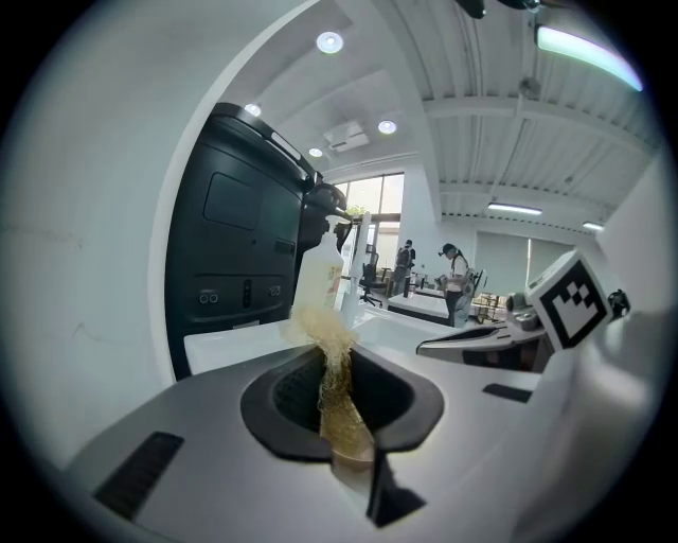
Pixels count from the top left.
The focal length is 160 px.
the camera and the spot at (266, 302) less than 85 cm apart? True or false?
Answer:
True.
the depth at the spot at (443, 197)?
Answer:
About 339 cm.
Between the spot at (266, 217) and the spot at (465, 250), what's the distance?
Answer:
About 534 cm.
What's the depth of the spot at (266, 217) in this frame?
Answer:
About 46 cm.
